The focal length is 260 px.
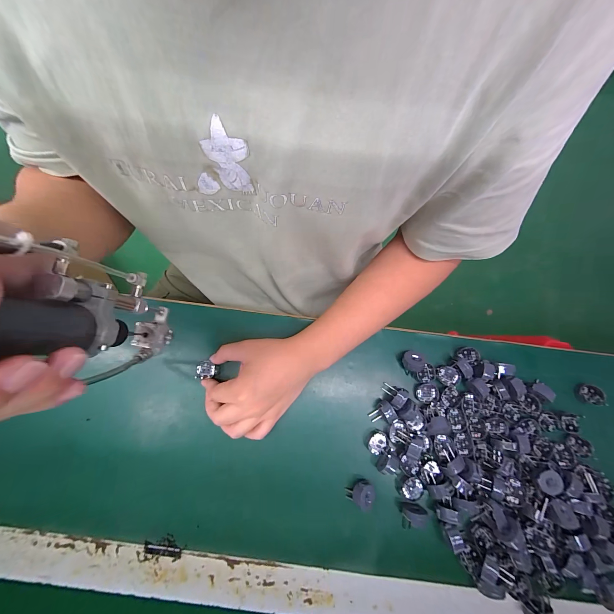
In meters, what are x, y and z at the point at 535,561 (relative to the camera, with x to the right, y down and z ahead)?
(0.258, 0.288, 0.296)

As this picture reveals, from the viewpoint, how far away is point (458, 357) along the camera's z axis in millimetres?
353

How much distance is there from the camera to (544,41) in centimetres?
13.8

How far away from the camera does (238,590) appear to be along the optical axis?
30.1 centimetres

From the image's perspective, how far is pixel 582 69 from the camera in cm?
15.2

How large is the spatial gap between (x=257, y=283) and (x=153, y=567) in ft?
1.17

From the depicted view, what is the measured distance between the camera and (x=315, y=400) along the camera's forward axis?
0.35 m

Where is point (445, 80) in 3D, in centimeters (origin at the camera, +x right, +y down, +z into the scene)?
(8.1, -13.3, 15.4)

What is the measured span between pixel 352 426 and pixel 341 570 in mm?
158

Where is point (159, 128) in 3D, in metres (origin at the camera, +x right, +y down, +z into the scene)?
(-0.108, -0.131, 0.192)

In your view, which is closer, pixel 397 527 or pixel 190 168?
pixel 190 168

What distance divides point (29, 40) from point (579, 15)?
31.1 centimetres

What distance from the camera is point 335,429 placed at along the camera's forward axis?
0.34 meters

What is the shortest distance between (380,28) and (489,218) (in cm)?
19.2

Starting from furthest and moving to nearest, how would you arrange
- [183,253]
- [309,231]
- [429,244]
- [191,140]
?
[183,253] → [429,244] → [309,231] → [191,140]

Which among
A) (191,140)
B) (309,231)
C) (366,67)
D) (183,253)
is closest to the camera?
(366,67)

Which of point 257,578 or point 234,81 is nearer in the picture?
point 234,81

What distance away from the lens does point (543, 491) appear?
0.31m

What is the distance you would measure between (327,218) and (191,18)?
0.15m

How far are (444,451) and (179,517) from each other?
0.34 m

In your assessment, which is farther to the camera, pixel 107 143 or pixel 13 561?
pixel 13 561

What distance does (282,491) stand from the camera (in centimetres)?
32.8

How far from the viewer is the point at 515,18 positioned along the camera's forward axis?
133 millimetres
